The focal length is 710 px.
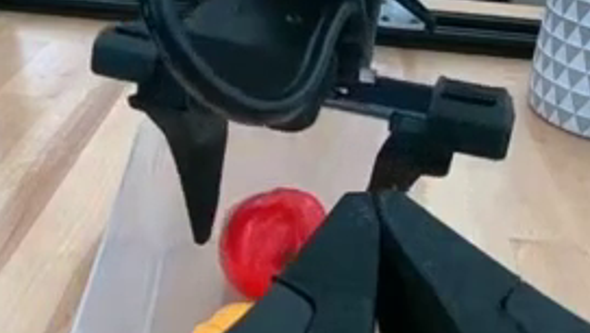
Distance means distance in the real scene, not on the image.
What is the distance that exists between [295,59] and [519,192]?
11.87 inches

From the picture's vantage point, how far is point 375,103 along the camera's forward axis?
11.79 inches

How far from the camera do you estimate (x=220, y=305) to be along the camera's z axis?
37.0cm

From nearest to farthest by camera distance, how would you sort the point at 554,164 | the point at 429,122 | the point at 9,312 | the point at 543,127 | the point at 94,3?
the point at 429,122
the point at 9,312
the point at 554,164
the point at 543,127
the point at 94,3

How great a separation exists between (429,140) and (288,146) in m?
0.240

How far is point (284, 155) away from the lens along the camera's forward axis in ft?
1.657

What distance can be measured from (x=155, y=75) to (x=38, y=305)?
0.456ft

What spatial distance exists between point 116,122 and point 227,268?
8.58 inches

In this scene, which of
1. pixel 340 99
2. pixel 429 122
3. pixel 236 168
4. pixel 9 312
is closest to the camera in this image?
pixel 429 122

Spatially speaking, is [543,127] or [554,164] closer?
[554,164]

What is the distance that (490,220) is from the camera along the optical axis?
456mm

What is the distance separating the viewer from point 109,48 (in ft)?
1.021

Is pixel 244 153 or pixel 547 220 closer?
pixel 547 220

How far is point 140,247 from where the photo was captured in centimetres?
40.4

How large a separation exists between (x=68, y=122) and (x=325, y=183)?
19.8 centimetres

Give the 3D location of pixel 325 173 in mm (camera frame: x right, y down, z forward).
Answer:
(21, 4, 488)

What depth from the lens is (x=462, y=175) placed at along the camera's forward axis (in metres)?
0.503

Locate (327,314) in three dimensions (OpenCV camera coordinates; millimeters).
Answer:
(3, 14, 68)

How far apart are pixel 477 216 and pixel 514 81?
0.239 meters

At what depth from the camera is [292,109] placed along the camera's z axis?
0.226 metres

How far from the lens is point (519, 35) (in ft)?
2.342

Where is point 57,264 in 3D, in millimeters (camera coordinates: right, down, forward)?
(-128, 52, 387)

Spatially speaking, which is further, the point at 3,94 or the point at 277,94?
the point at 3,94
